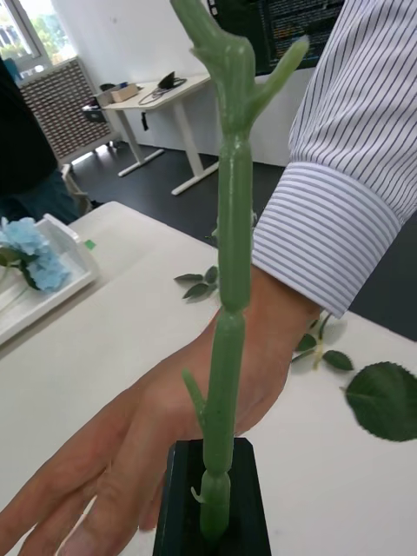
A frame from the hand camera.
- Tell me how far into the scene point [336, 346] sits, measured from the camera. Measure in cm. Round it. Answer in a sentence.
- Point [336, 346] is at a depth of 50 cm.
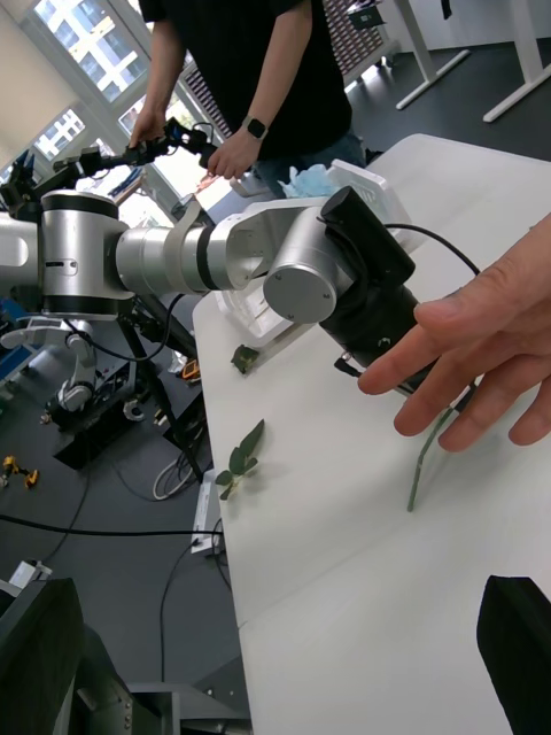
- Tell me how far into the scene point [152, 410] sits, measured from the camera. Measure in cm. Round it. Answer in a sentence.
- Point [152, 410] is at a depth of 262 cm.
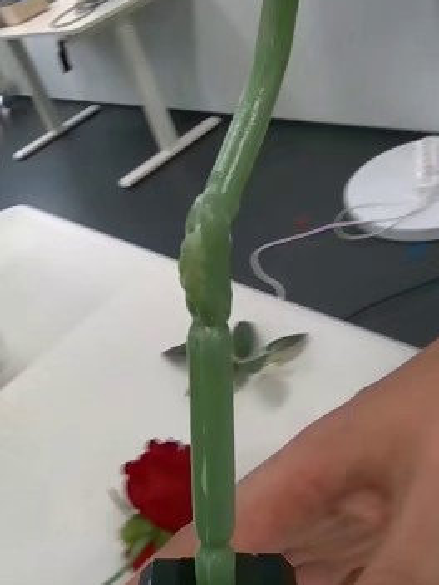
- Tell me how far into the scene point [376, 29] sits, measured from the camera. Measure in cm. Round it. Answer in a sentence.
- Point [376, 29] is at a depth of 218 cm.
